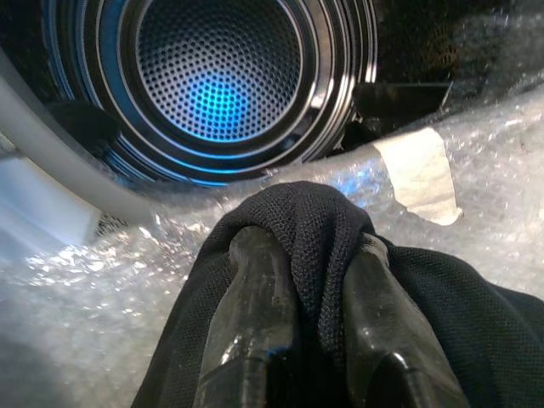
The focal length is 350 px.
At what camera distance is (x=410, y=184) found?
0.171 meters

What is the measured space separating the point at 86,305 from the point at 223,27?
0.657 m

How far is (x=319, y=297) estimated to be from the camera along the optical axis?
0.227 feet

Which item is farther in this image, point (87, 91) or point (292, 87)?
point (292, 87)

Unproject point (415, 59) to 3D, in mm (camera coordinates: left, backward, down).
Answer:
(-235, -578, -243)

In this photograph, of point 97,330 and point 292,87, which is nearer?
point 97,330

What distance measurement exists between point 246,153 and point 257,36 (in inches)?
9.21

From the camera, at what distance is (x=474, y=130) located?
0.172m

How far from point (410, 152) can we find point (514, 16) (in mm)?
163

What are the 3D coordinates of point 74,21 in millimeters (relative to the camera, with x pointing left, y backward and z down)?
(323, -553, -293)

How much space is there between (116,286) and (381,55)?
0.654 meters

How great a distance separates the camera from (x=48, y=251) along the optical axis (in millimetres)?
149

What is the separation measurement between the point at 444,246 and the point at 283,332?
14.0 cm

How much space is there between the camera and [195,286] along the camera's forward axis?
94 mm

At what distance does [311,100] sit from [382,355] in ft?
2.352

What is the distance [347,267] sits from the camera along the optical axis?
0.073 m

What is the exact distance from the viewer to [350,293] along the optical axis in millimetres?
66

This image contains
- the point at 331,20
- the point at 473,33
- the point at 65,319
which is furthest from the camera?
the point at 331,20

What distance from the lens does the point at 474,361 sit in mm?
81

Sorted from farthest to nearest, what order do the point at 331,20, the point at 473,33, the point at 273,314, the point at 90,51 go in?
the point at 331,20
the point at 90,51
the point at 473,33
the point at 273,314

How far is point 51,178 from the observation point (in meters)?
0.154

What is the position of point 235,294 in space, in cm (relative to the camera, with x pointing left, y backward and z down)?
(0.7, -6.4, 1.7)

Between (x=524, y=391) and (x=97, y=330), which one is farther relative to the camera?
(x=97, y=330)
